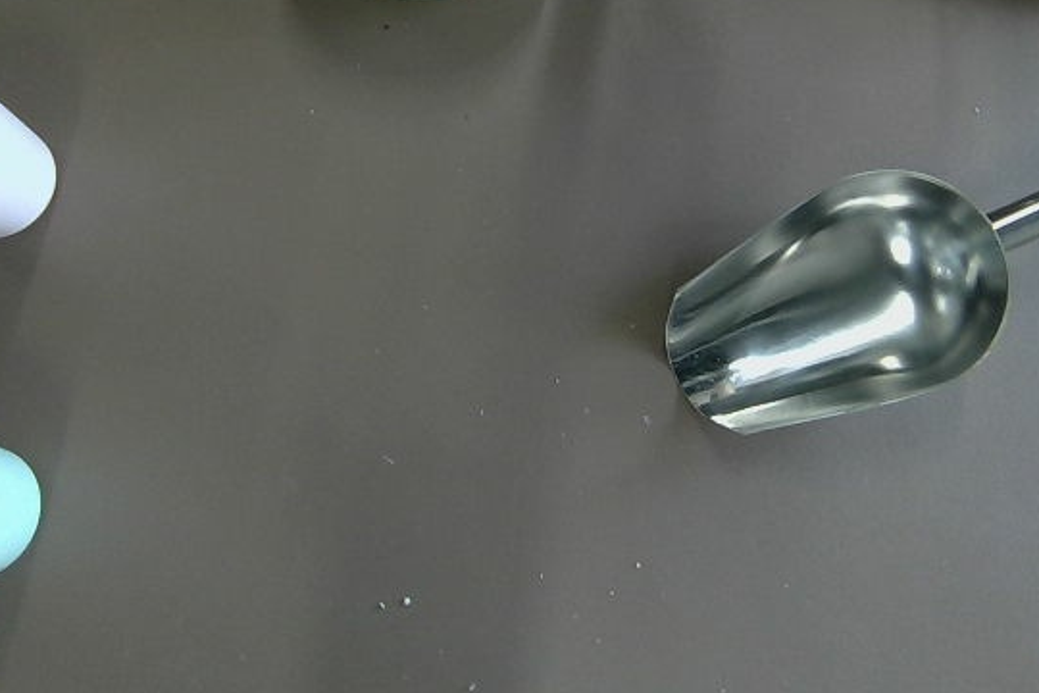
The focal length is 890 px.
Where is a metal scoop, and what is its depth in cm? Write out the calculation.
Pixel: (864, 299)
Opposite edges: (903, 172), (954, 375)
Size in pixels = √((954 − 903)² + (375 − 172)²) = 209 px
True size ≈ 9.0 cm
Distance = focal length × true size / size in pixels = 890 × 9.0 / 209 = 38.3 cm
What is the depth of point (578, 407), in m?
0.411
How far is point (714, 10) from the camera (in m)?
0.461
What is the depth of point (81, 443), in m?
0.409
